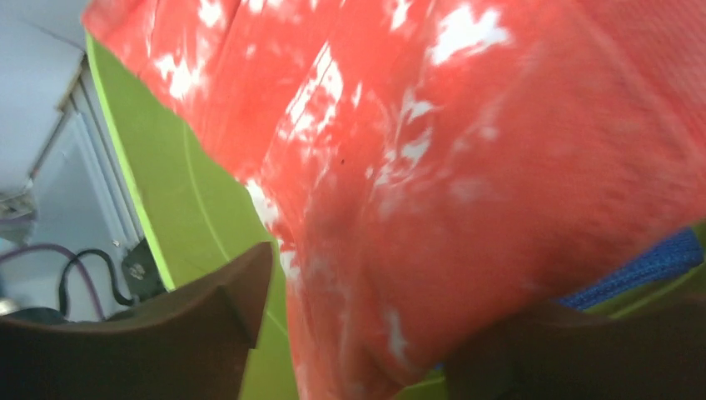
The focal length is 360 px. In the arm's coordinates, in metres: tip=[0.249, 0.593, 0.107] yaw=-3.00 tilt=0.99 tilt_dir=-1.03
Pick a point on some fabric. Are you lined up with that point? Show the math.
Fabric: at (457, 139)
Going straight down, the gripper lands at: (349, 249)
Error right in the picture ≈ 0.053 m
Error up in the picture ≈ 0.036 m
Picture right, in the arm's axes = (cos(yaw), sin(yaw)) = (cos(-3.00), sin(-3.00)) = (-0.990, -0.141)
Picture up, in the arm's axes = (-sin(yaw), cos(yaw)) = (0.141, -0.990)
Move = error right × picture right + error up × picture up = 0.053 × (-0.990, -0.141) + 0.036 × (0.141, -0.990) = (-0.047, -0.043) m
Target = tip + move = (0.249, 0.593) + (-0.047, -0.043) = (0.202, 0.550) m
Distance to move = √((-0.047)² + (-0.043)²) = 0.064 m
Lined up (within 0.02 m)? 0.064 ≥ 0.02, so no
